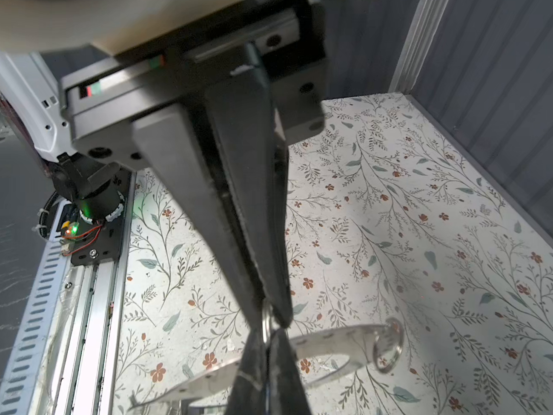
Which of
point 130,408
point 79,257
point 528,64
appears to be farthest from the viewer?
point 528,64

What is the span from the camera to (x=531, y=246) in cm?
51.3

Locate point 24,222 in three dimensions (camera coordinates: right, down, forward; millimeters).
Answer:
(-433, 23, 485)

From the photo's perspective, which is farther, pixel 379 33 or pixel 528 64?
pixel 379 33

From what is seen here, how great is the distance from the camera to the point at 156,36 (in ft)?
0.320

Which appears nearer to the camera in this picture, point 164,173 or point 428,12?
point 164,173

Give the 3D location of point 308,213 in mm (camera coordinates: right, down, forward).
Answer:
(57, 9, 531)

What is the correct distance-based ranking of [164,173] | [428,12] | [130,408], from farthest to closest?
1. [428,12]
2. [130,408]
3. [164,173]

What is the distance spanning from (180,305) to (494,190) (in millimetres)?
621

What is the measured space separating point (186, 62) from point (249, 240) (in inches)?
2.38

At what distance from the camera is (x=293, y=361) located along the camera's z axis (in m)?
0.081

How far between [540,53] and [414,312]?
486 millimetres

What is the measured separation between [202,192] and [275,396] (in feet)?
0.186

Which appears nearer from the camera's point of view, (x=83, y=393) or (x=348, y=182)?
(x=83, y=393)

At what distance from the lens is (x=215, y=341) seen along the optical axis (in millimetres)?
397

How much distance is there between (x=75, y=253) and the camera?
449mm

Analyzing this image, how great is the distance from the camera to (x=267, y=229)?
0.096 m

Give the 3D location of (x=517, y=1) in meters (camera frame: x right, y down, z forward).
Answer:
(0.451, -0.360, 0.518)

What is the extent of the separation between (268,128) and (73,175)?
0.407 m

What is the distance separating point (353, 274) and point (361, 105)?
0.469m

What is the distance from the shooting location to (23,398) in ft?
1.138

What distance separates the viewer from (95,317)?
0.406 metres

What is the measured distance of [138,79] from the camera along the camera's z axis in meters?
0.096
